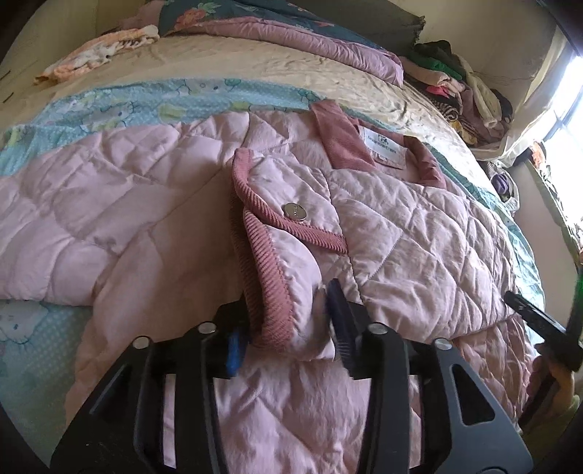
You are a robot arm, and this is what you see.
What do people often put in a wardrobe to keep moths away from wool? Cedar blocks or mothballs
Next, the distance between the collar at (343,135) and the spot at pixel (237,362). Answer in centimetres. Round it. 25 centimetres
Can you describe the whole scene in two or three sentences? A dusty pink quilted jacket is spread over a bed, with part of it folded over and one sleeve reaching out to the left. Black gripper fingers come in from the bottom edge, and part of a person's hand is at the right edge. Behind the jacket are rumpled bedding and a pile of assorted clothes.
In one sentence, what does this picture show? A pink quilted jacket lies on a bed with a patterned blue sheet, with black gripper fingers in front of it.
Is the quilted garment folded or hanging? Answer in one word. Folded
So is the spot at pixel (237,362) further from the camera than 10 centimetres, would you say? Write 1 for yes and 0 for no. 0
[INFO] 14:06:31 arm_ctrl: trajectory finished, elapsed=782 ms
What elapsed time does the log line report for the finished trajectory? The log reports an elapsed time of 782 ms.
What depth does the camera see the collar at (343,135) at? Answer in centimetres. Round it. 24 centimetres
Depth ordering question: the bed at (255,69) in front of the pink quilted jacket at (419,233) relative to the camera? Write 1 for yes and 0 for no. 0
